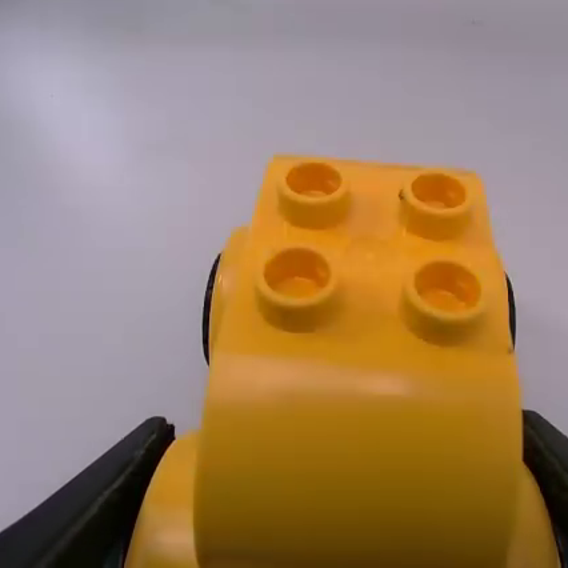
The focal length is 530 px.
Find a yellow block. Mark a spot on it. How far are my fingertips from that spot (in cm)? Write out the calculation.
Where the fingertips would meet: pixel (342, 445), depth ≈ 9.5 cm
Yellow block: pixel (359, 442), depth ≈ 5.7 cm
Ahead = object depth − fingertip depth = 5.7 − 9.5 = -3.8 cm
Right of the fingertips ≈ 0.2 cm
Down from the fingertips ≈ -1.4 cm
Straight-line distance = √(ahead² + right² + down²) = √((-3.8)² + 0.2² + (-1.4)²) = 4.1 cm
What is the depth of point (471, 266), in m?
0.07
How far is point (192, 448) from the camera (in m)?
0.08
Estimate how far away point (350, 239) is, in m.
0.07
